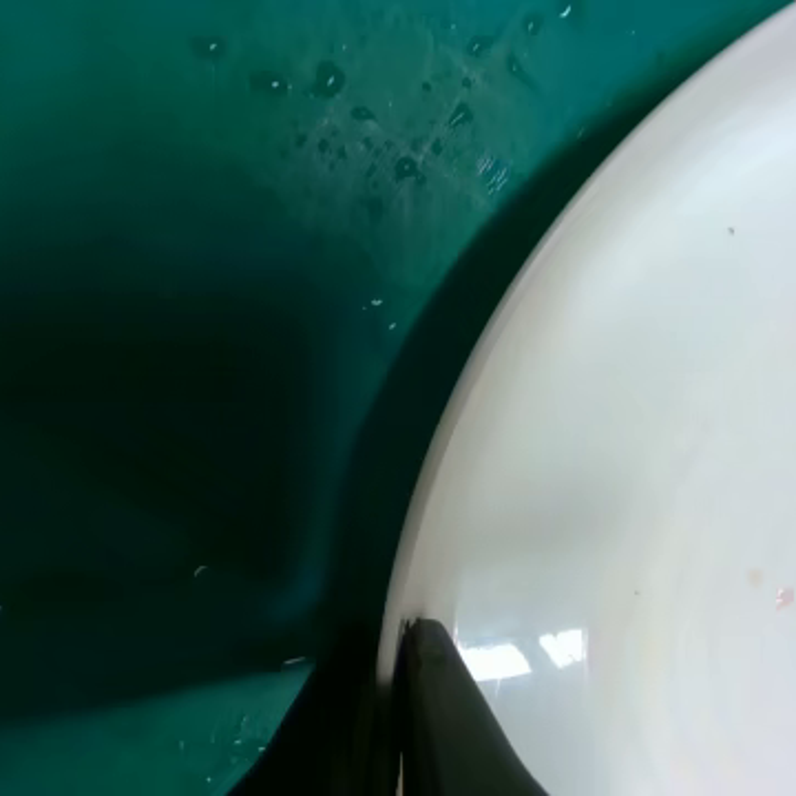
1. The plate at pixel (744, 556): how do the jaws need to move on all three axes to get there?
right by 2.1 in, up by 0.1 in and forward by 0.6 in
